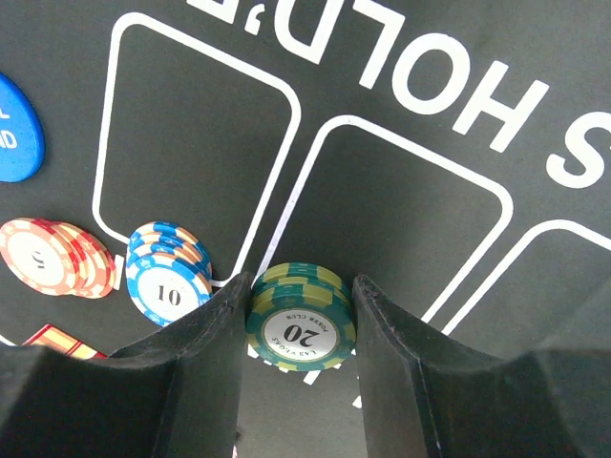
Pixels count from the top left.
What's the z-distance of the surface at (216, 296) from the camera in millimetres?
116 mm
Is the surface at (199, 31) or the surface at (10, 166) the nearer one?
The surface at (199, 31)
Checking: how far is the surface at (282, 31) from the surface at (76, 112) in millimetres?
89 mm
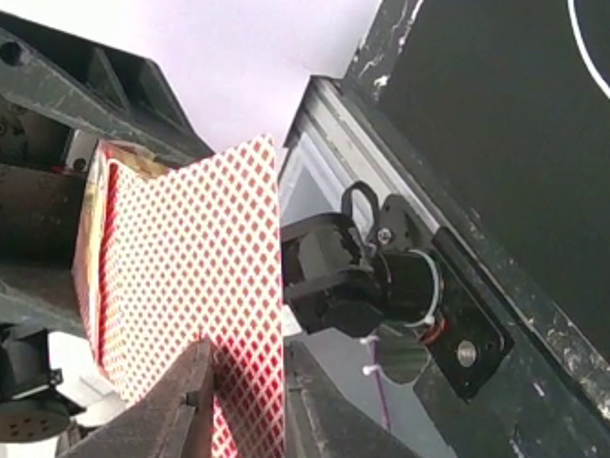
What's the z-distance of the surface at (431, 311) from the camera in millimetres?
595 mm
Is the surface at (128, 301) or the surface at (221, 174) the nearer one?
The surface at (221, 174)
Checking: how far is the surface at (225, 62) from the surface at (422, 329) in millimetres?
362 mm
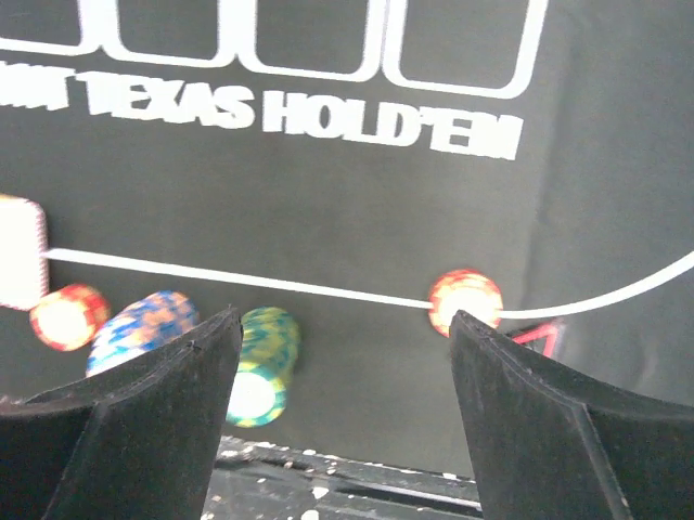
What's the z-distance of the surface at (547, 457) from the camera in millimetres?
76 mm
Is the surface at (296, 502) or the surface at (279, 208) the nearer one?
The surface at (279, 208)
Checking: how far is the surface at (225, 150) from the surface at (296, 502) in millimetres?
277 mm
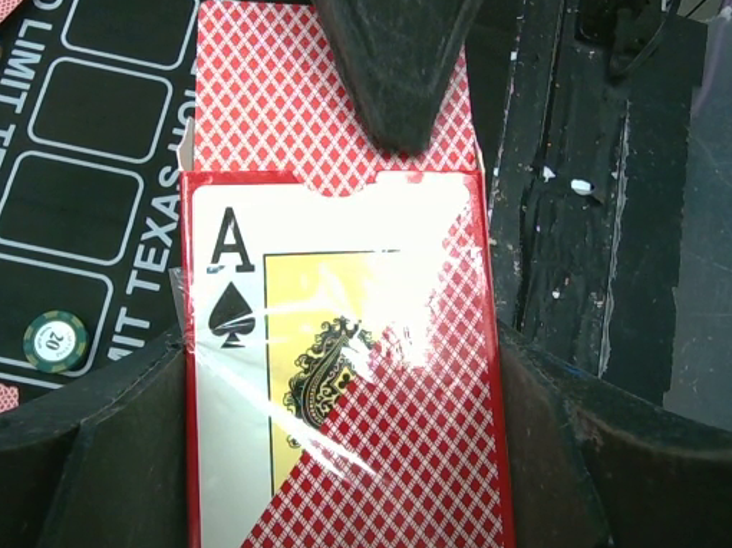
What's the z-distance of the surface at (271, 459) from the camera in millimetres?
108 mm
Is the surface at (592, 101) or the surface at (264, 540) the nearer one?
The surface at (264, 540)
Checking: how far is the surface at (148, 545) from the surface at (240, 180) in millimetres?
69 mm
